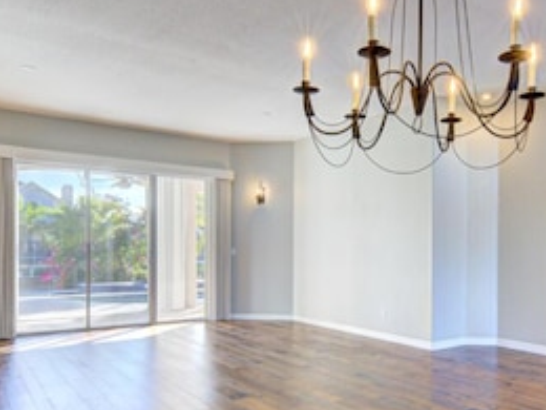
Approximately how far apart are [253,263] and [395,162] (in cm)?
308

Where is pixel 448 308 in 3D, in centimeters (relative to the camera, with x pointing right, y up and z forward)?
(204, -119, 568)

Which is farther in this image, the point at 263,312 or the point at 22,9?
the point at 263,312

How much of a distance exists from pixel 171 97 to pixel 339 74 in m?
2.07

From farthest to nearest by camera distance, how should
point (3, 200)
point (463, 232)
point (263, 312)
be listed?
point (263, 312) → point (3, 200) → point (463, 232)

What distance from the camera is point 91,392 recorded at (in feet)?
14.4

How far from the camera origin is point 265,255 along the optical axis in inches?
325

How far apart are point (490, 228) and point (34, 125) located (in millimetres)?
5722

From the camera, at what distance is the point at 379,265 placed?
253 inches

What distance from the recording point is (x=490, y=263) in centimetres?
578

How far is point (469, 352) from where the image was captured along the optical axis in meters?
5.37

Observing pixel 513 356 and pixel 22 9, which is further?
pixel 513 356

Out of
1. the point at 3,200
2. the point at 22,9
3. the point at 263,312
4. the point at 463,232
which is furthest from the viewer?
the point at 263,312

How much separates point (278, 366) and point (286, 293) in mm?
3041

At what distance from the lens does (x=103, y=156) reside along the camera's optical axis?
296 inches

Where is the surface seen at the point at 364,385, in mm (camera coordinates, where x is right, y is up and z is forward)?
(802, -1539, 4271)

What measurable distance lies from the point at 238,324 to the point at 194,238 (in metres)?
1.52

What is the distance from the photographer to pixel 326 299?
7352mm

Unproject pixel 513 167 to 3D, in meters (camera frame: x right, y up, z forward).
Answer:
(2.78, 0.42, 5.65)

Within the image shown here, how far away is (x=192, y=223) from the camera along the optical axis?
8308 mm

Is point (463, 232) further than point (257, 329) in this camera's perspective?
No

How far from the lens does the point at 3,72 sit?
5.56 metres

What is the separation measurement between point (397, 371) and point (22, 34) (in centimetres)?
416
